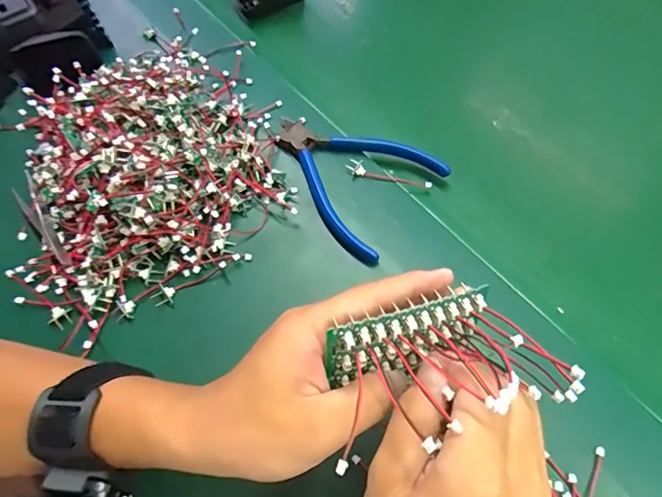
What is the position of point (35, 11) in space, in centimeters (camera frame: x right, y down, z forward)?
(-25.9, -20.8, 42.8)

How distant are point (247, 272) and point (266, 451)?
6.40 inches

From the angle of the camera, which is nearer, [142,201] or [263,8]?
[142,201]

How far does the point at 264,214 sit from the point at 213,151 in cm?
6.0

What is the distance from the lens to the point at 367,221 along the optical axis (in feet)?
1.21

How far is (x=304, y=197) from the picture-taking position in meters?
0.38

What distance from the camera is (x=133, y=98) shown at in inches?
14.02

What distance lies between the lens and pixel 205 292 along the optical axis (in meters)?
0.35

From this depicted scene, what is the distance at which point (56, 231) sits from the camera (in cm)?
36.7

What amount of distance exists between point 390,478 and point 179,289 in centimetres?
20.8

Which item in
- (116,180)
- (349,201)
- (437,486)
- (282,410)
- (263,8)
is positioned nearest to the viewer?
(437,486)

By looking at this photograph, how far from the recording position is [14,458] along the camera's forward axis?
26.5 centimetres

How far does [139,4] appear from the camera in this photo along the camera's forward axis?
0.49 m

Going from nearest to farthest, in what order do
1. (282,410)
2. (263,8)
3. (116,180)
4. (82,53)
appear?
1. (282,410)
2. (116,180)
3. (82,53)
4. (263,8)

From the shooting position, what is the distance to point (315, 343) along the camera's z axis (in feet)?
0.71

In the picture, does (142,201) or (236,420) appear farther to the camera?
(142,201)

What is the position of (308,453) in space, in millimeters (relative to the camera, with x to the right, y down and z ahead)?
(-10, 90, 214)

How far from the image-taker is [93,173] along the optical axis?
0.33 m

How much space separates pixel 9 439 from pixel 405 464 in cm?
21.1

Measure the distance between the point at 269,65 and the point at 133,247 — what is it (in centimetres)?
22.0

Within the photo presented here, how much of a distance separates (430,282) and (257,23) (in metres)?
0.37

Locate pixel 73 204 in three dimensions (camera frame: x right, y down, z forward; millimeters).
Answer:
(-193, -33, 366)

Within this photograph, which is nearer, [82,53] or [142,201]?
[142,201]
